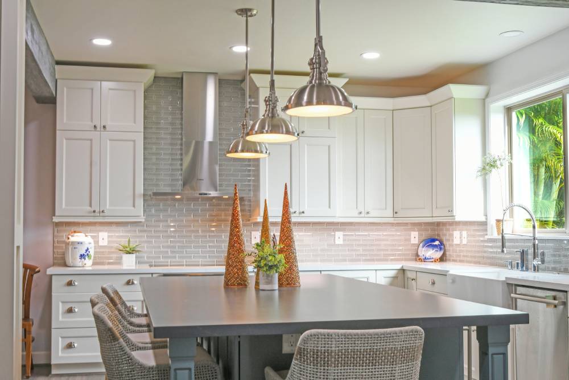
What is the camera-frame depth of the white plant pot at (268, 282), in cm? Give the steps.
Edges: (259, 280), (278, 280)
Actual span parallel to the image plane ~ 10.0 cm
Span in the image = 278 - 259 = 19 px
Focal length ~ 610 px
Distance from the camera = focal length * actual span / span in the image = 610 * 10.0 / 19 = 321.1 cm
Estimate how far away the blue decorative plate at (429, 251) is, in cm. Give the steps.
Edges: (417, 250), (445, 250)
Actual span parallel to the image plane ~ 27.2 cm
Span in the image = 445 - 417 = 28 px
Distance from the camera = focal length * actual span / span in the image = 610 * 27.2 / 28 = 592.6 cm
